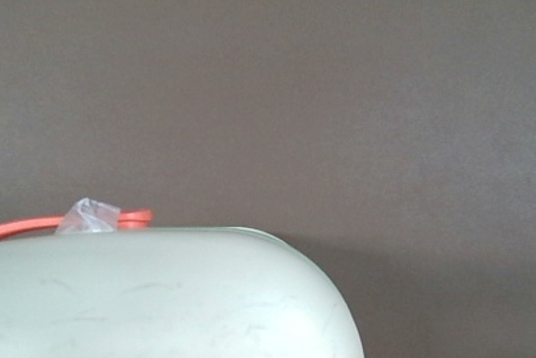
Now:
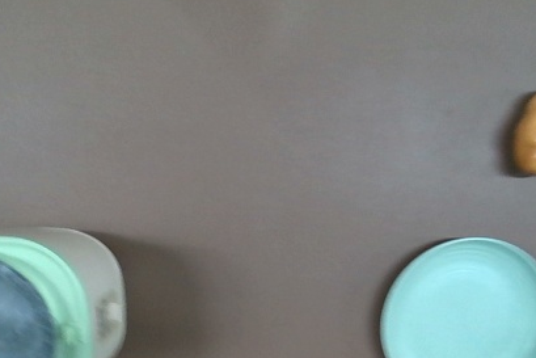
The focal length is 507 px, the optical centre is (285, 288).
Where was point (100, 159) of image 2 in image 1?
[276, 117]
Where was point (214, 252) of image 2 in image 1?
[456, 261]
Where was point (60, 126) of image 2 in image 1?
[213, 66]
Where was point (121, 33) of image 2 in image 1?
out of view
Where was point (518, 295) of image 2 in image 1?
out of view
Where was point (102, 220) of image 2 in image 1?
[278, 217]
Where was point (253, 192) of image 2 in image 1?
[520, 161]
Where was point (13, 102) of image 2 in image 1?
[136, 30]
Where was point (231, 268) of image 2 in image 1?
[482, 285]
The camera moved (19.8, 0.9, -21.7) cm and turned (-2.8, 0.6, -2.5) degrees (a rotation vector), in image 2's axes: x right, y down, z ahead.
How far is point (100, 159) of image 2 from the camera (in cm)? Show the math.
Match in image 1: (276, 117)
Lens distortion: small
With the camera's turn undone = (276, 117) rotated by (2.8, -0.6, 2.5) degrees = (279, 89)
Shift in x = 279 - 100 = 179 px
Pixels from centre = 279 - 285 = -6 px
Depth = (focal length · move right - pixels from centre · move ahead) / shift = (507 · 19.8 - (-6) · (-21.7)) / 179 = (10038.6 - 130.2) / 179 = 9908.4 / 179 = 55.4 cm
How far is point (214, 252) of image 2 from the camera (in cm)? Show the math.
Match in image 1: (456, 261)
Lens distortion: small
With the camera's turn undone = (456, 261) rotated by (2.8, -0.6, 2.5) degrees = (452, 244)
Shift in x = 452 - 214 = 238 px
Pixels from centre = 452 - 285 = 167 px
Depth = (focal length · move right - pixels from centre · move ahead) / shift = (507 · 19.8 - 167 · (-21.7)) / 238 = (10038.6 - (-3623.9)) / 238 = 13662.5 / 238 = 57.4 cm
